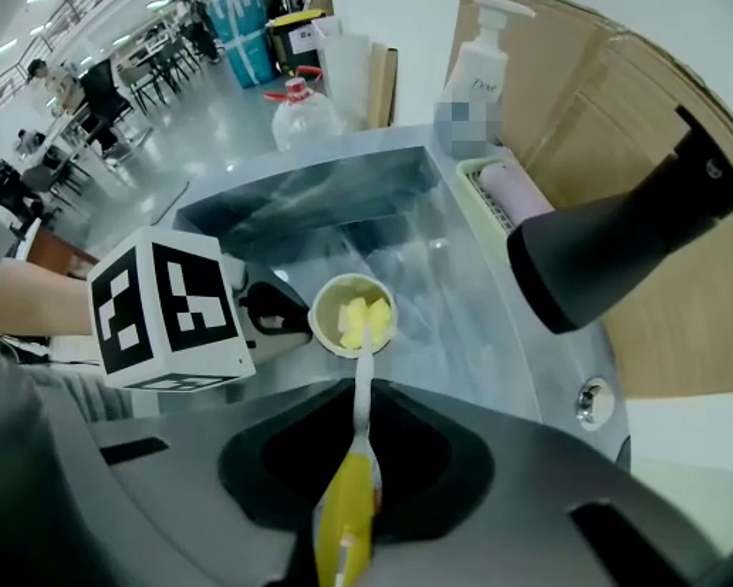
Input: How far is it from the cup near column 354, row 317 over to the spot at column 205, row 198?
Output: Around 24.1 centimetres, point to point.
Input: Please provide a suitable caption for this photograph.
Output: A gripper holds a yellow-handled utensil over a small container of yellow pieces in a grey sink.
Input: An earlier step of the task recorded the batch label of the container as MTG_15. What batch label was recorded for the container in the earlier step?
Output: MTG_15
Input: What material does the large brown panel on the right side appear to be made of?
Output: The brown panel appears to be made of cardboard.
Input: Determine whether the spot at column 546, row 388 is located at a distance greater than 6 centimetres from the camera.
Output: yes
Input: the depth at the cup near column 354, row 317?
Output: I'd say 23.9 centimetres.
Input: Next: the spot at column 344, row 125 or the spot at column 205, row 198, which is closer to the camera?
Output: Pretty sure it's the spot at column 205, row 198.
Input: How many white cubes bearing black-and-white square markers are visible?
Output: One cube
